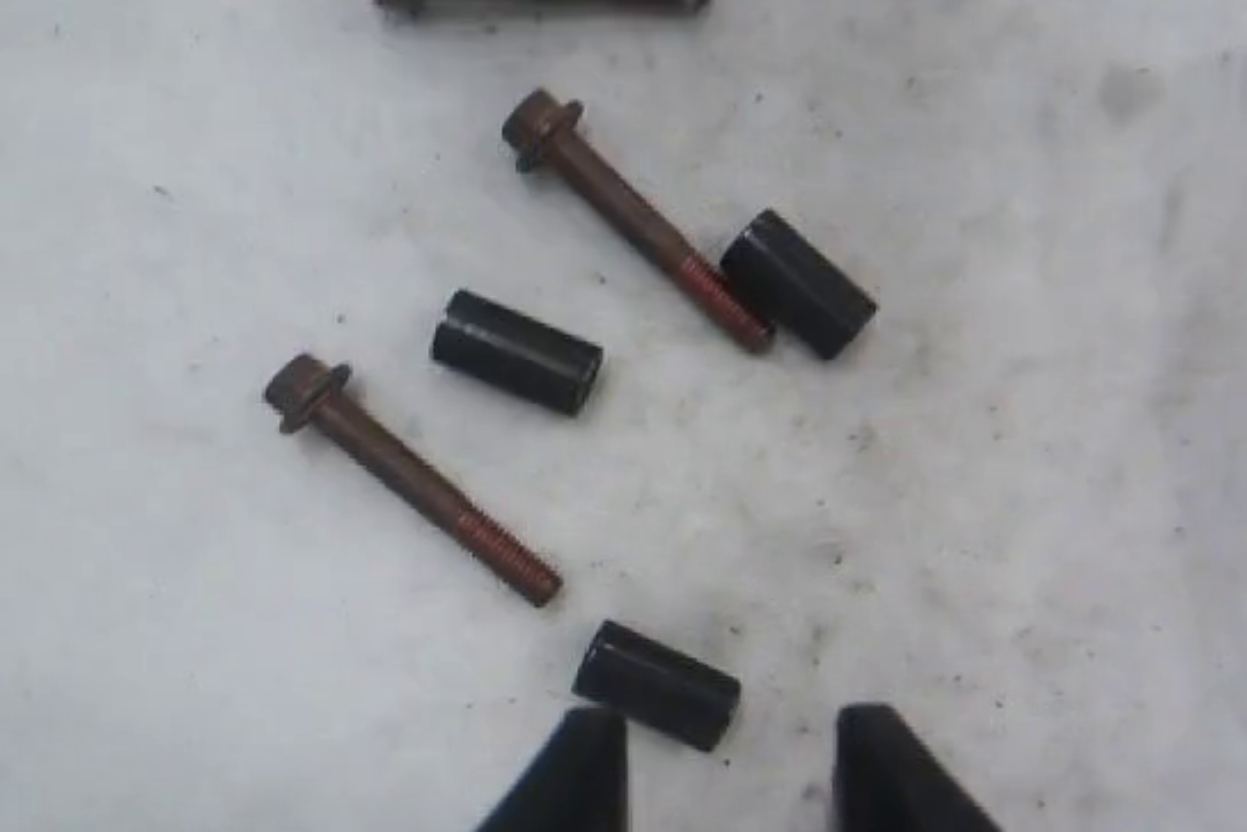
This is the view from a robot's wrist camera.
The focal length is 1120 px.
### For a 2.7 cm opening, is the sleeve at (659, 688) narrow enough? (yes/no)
yes

